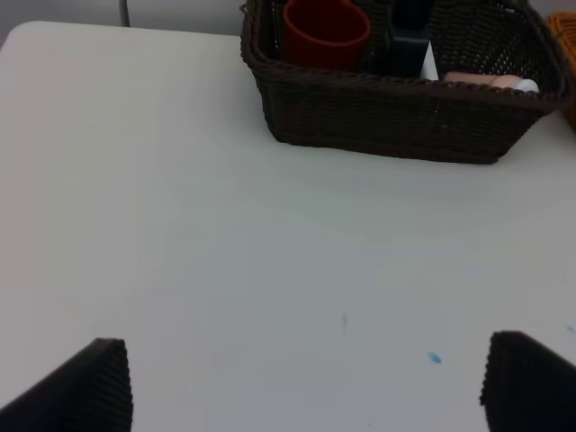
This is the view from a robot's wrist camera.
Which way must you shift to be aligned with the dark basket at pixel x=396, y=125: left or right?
It's right for the dark basket at pixel x=396, y=125.
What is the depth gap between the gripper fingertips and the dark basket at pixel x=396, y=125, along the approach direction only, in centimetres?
I'd say 38.5 cm.
